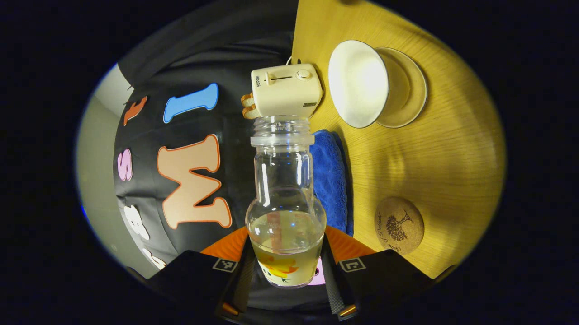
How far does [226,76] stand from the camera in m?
0.400

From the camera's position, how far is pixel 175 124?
42.2 centimetres

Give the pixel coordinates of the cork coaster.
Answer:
[399,225]

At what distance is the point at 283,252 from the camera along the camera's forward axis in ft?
0.266

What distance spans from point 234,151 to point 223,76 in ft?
1.097

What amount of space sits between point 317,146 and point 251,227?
7.93 inches

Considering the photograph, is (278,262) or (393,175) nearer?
(278,262)

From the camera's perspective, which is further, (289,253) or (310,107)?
(310,107)

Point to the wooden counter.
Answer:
(443,162)

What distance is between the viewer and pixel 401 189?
12.4 centimetres

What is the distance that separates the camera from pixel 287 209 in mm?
85

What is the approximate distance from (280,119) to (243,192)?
0.416m

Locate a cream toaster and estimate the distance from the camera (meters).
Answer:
(287, 90), 0.253 meters

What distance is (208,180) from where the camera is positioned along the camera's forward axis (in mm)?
430

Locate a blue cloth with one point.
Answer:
[329, 180]

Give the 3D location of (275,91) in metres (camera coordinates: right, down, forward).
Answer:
(-0.027, -0.170, 0.253)

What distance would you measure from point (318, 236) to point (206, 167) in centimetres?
45.7

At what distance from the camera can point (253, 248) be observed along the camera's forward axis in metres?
0.101

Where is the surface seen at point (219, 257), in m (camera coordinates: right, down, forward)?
(-0.047, 0.070, 0.071)

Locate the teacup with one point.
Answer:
(358, 83)

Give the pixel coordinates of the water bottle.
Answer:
[285,198]

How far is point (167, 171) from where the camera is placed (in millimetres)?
400

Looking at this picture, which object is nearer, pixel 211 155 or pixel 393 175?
pixel 393 175
